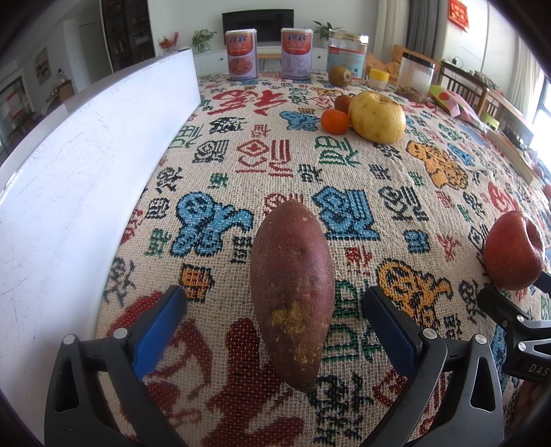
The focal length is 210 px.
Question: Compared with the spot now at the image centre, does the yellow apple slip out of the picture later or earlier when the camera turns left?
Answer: earlier

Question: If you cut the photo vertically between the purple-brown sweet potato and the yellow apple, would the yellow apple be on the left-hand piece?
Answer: no

